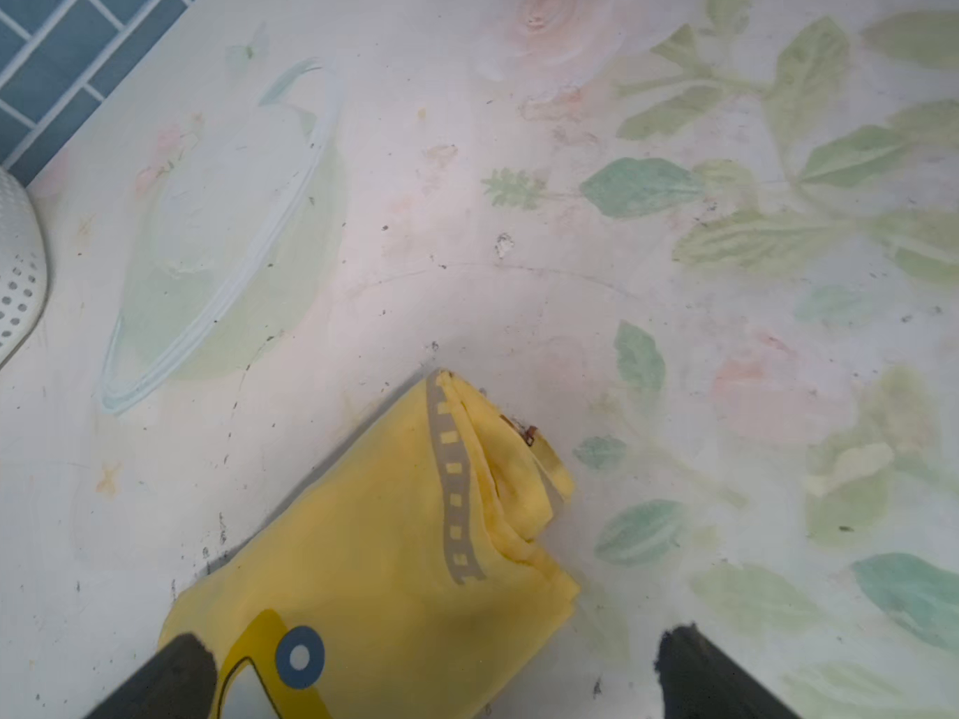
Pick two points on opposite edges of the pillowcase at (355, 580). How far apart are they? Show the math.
Real span ≈ 10.3 cm
Opposite edges: (289, 507), (476, 714)
Apparent span = √((476 - 289)² + (714 - 507)²) = 279 px
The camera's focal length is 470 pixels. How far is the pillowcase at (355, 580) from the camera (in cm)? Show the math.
Distance from the camera = focal length × real span / apparent span = 470 × 10.3 / 279 = 17.4 cm
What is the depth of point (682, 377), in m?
0.19
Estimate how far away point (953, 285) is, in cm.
17.2
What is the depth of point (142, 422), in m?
0.30
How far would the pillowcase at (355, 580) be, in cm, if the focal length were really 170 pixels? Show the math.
Distance from the camera = focal length × real span / apparent span = 170 × 10.3 / 279 = 6.3 cm
